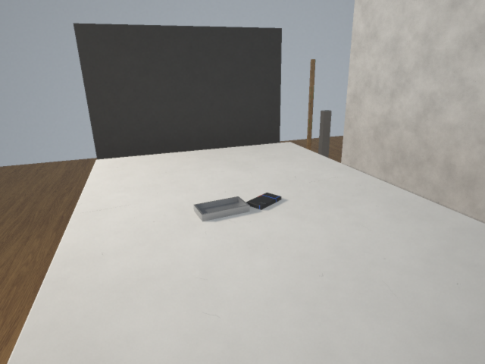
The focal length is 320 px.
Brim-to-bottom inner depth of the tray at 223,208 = 0.3 in
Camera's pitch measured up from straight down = 71 degrees
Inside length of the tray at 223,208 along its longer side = 2.7 in
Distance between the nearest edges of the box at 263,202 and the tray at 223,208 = 0.2 in
